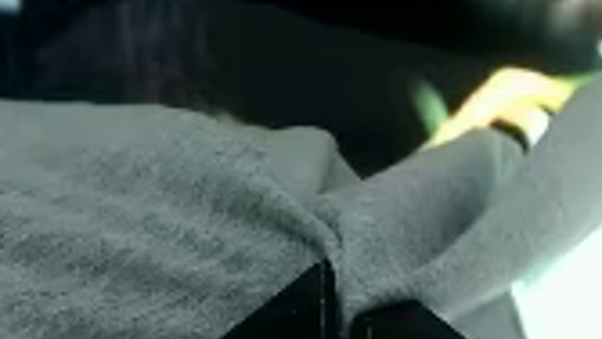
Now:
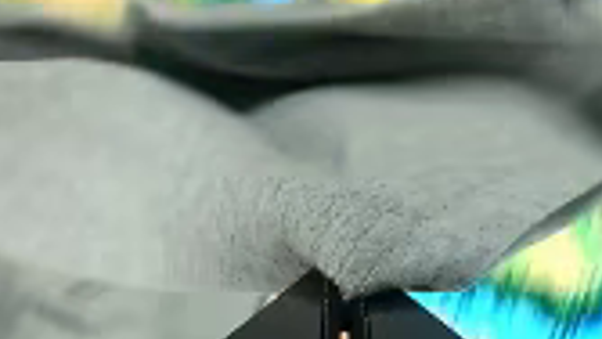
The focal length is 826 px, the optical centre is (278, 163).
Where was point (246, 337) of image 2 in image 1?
on the gripper
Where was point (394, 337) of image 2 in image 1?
on the gripper
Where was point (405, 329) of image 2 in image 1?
on the gripper
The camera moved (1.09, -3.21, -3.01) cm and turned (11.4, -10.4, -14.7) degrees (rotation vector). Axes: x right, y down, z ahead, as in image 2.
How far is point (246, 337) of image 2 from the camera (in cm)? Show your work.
In image 1: it moves with the camera, so can't triangulate
Depth ~ 12.5 cm
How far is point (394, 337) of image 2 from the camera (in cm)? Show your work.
In image 1: it moves with the camera, so can't triangulate
Depth ~ 12.6 cm
